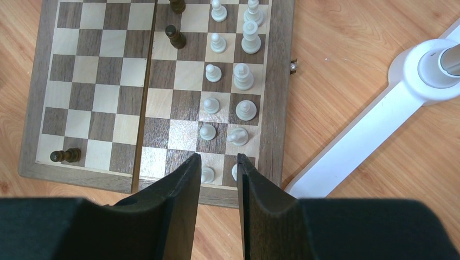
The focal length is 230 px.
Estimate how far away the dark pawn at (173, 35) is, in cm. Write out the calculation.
True size: about 2.6 cm
Edge pixels: (166, 28), (184, 46)
Apparent size = sqrt((184 - 166)^2 + (46 - 28)^2) = 25 px
Distance from the camera = focal length * true size / apparent size = 230 * 2.6 / 25 = 23.9 cm
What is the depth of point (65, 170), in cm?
25.5
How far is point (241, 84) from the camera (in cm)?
22.2
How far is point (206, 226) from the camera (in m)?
0.255
